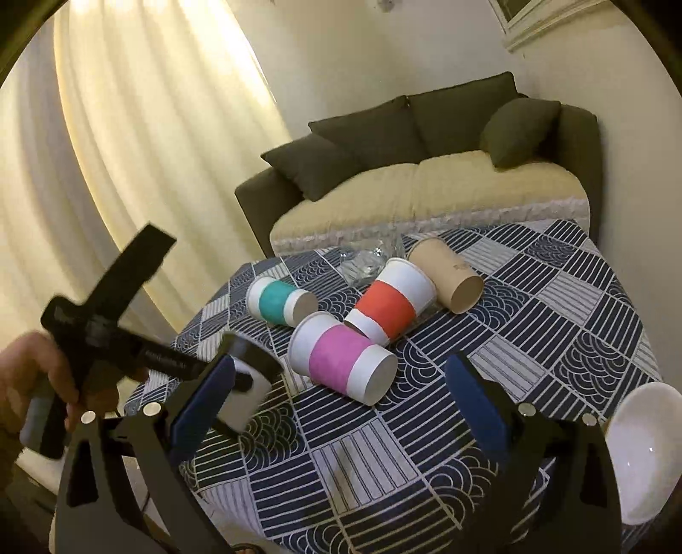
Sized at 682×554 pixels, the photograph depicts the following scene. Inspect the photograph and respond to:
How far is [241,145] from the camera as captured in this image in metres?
1.219

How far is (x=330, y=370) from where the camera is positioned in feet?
0.743

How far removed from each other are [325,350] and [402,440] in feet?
0.357

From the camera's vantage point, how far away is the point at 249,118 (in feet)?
4.105

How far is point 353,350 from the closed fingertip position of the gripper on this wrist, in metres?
0.100

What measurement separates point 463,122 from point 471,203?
559mm

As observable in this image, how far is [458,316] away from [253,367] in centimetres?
22.8

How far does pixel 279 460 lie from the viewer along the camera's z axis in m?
0.209

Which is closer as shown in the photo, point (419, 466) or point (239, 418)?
point (419, 466)

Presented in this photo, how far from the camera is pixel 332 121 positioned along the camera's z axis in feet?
3.796

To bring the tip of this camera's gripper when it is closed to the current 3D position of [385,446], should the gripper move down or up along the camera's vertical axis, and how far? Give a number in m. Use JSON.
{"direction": "down", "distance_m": 0.105}

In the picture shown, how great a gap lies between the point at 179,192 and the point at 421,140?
1118 mm

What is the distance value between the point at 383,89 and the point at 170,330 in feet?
4.781

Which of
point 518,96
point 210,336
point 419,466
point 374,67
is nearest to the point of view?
point 419,466

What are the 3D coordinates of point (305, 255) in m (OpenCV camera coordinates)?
(-0.074, -0.060, 0.587)

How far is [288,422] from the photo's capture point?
9.74 inches

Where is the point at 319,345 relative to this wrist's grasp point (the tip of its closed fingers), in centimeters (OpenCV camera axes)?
(-1.8, 2.2, 11.0)

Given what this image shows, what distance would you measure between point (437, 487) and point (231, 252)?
1.220 metres

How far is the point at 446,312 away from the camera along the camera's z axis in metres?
0.295

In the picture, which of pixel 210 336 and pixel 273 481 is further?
pixel 210 336

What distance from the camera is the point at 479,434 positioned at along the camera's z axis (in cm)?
7.3

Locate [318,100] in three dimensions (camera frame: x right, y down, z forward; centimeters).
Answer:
(-11.1, -102.5, 121.2)

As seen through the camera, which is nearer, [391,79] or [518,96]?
[518,96]

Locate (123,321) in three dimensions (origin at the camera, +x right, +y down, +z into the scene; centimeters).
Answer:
(-73.5, 13.4, 66.5)

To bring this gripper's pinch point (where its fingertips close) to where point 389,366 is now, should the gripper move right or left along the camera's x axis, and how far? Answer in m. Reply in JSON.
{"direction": "right", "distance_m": 0.045}

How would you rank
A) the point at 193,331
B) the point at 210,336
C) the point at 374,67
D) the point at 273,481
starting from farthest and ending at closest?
the point at 374,67 → the point at 193,331 → the point at 210,336 → the point at 273,481

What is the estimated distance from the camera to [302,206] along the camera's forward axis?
1.028 m
